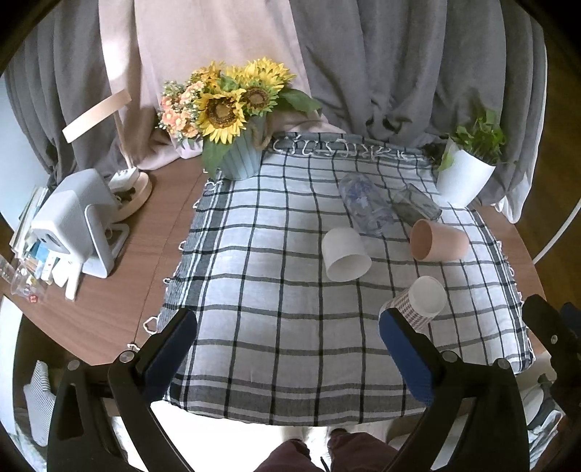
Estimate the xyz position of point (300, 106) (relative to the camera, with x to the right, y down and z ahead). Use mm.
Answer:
(27, -306, 418)

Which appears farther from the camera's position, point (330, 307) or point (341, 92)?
point (341, 92)

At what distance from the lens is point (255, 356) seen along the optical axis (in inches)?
10.82

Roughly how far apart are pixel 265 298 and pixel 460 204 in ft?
1.74

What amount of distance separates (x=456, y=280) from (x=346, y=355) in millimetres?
261

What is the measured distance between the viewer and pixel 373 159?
1.791ft

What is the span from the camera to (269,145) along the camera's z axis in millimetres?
562

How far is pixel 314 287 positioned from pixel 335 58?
0.49 m

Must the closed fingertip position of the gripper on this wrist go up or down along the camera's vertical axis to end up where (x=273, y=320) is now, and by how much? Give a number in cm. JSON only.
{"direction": "down", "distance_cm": 7.1}

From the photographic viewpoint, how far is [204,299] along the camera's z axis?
1.071ft

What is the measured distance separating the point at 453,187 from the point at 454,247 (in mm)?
218

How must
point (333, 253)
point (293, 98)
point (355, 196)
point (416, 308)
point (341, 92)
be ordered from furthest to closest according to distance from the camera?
point (341, 92), point (293, 98), point (355, 196), point (333, 253), point (416, 308)

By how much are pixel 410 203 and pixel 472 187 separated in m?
0.21

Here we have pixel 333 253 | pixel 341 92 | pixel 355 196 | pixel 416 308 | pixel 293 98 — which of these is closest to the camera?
pixel 416 308

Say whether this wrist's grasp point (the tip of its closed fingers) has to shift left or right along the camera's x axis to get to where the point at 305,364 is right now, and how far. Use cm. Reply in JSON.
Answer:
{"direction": "right", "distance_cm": 2.4}

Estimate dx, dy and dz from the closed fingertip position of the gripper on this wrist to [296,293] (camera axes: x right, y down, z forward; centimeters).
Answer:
(1.3, 3.7, 20.2)

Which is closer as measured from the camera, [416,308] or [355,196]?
[416,308]

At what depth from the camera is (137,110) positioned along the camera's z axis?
455 mm

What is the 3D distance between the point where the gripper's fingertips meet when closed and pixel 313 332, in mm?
189

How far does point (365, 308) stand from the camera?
0.31 metres

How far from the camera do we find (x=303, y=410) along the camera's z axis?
22.9 cm

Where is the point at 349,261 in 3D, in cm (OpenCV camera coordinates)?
(8.9, 2.3, 31.2)

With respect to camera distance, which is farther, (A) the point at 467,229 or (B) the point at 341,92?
(B) the point at 341,92

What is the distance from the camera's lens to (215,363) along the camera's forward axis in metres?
0.27

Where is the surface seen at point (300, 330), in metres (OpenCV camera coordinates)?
(0.017, 0.118, 0.297)

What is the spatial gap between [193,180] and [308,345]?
475mm

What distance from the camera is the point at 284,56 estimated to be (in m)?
0.37
